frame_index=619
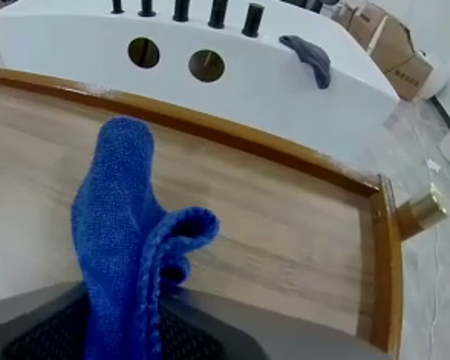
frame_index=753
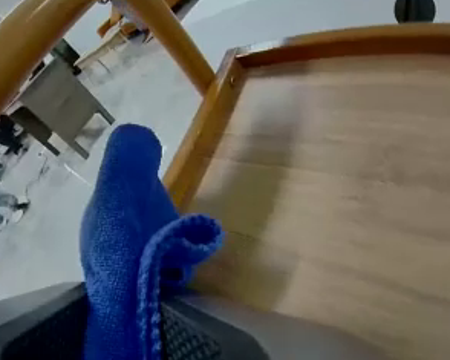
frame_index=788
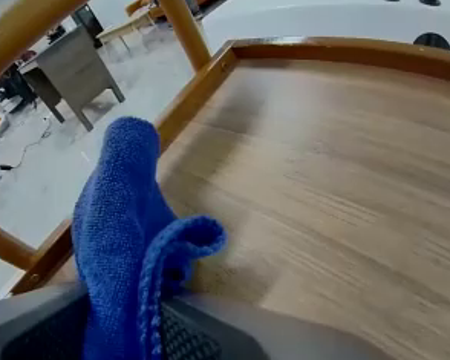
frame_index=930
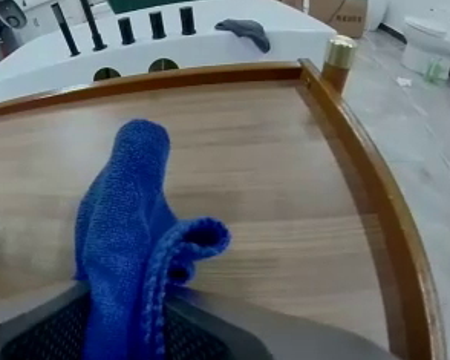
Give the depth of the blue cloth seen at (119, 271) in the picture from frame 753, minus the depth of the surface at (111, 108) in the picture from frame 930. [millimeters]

-122mm.

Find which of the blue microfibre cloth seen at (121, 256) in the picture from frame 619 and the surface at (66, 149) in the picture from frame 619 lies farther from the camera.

The surface at (66, 149) in the picture from frame 619.

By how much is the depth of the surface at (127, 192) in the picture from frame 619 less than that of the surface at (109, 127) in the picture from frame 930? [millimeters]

89mm.

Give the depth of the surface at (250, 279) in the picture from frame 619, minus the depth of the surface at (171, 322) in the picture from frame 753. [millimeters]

54mm.

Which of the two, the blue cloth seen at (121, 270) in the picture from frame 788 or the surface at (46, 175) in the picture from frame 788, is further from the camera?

The surface at (46, 175) in the picture from frame 788.

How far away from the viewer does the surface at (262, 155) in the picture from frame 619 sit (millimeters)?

178mm.

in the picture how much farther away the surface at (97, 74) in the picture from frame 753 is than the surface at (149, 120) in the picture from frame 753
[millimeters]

1639mm.

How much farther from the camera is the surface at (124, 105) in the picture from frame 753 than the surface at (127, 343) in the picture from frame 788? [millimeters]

1915mm.

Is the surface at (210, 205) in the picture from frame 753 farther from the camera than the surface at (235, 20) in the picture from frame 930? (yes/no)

No.

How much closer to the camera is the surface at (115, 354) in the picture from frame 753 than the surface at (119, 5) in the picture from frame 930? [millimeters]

1655mm.

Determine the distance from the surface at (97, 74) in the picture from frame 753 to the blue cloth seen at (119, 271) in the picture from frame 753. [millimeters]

4177mm.

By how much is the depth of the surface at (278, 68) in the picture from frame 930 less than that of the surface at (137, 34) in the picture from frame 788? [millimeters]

3424mm.

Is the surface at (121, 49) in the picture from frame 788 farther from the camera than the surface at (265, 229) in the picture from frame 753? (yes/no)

Yes.

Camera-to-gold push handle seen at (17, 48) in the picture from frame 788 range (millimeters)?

83mm.

